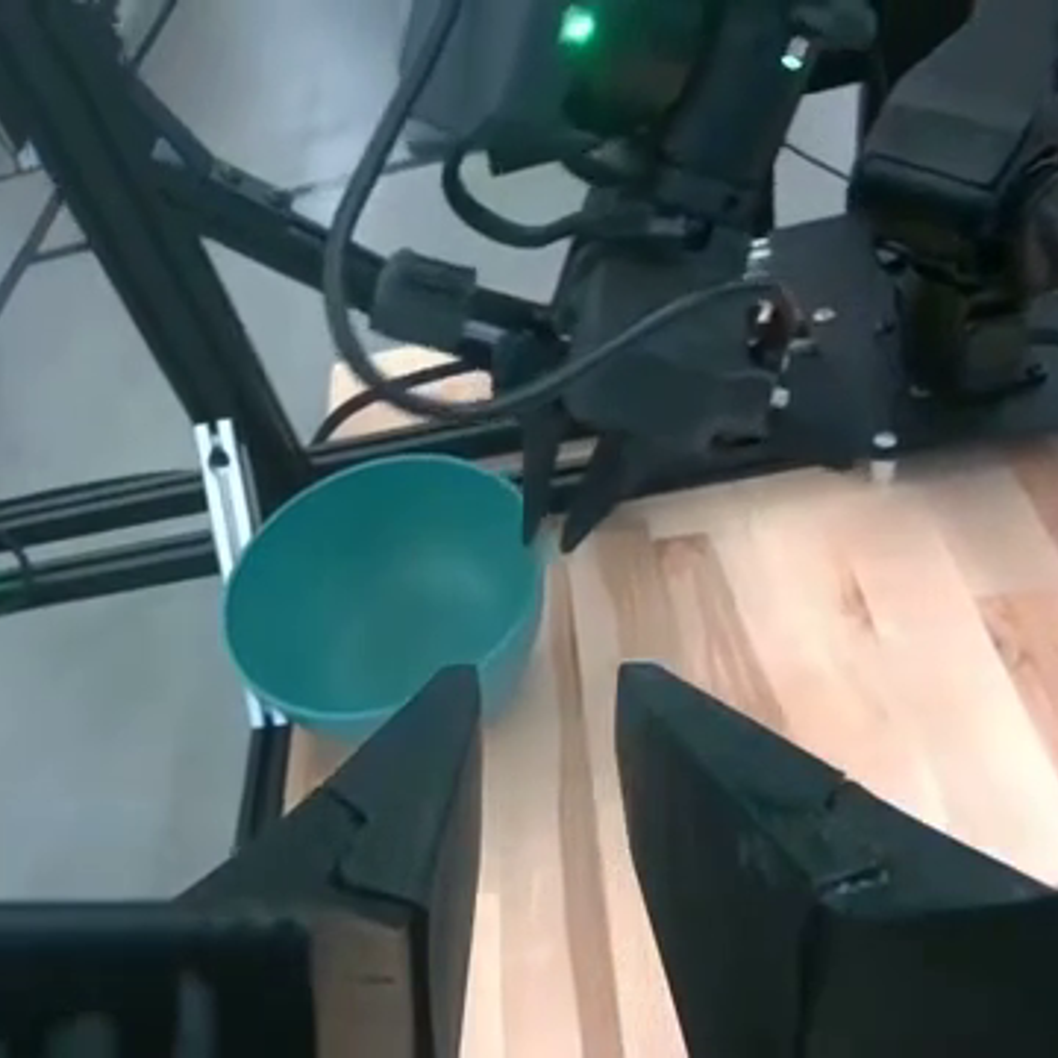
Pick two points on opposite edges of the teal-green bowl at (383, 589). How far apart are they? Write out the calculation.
Real size ~ 14.0 cm
Opposite edges: (227, 625), (542, 568)
Size in the image = sqrt((542 - 227)**2 + (625 - 568)**2) = 320 px
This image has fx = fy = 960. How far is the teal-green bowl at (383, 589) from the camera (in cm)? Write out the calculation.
Depth = focal length * real size / size in the image = 960 * 14.0 / 320 = 42.0 cm
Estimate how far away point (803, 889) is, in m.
0.063
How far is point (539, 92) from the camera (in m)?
0.261
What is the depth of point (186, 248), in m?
0.406
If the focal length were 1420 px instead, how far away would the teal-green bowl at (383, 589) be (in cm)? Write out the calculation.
Depth = focal length * real size / size in the image = 1420 * 14.0 / 320 = 62.1 cm
